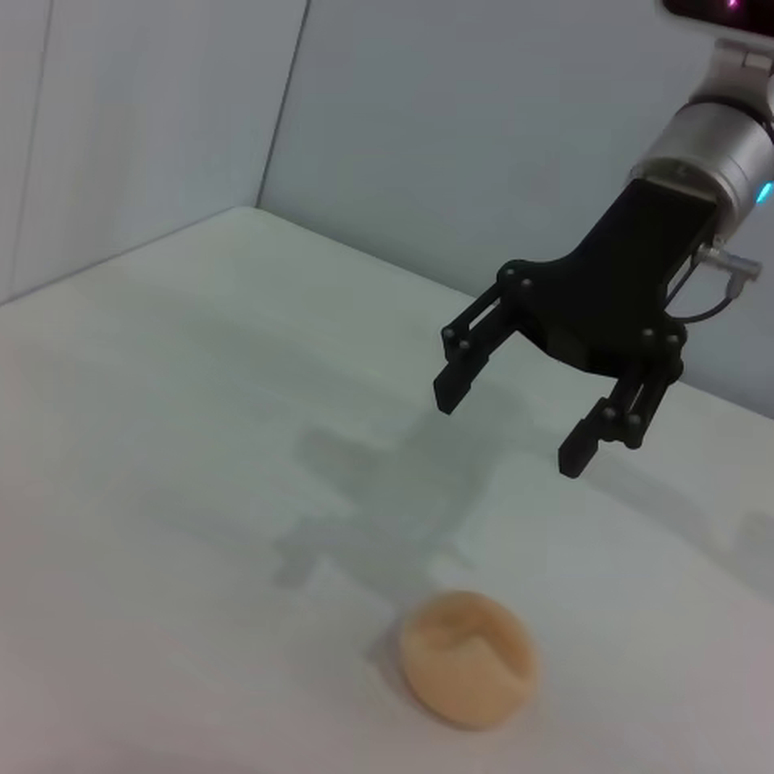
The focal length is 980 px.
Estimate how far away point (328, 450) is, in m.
0.62
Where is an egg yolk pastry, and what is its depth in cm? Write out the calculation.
Position in the image: (470, 655)
Endpoints: (417, 608), (518, 709)
Apparent size = √((518 - 417)² + (709 - 608)²) = 143 px
True size ≈ 7.0 cm
Depth = focal length × true size / apparent size = 980 × 7.0 / 143 = 48.0 cm
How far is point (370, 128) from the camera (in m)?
0.93
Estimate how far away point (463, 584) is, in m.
0.55
